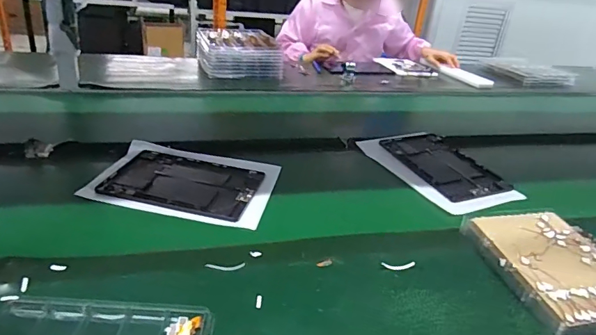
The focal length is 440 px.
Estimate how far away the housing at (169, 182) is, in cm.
73.7
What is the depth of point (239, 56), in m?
1.331
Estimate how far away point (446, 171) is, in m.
0.888
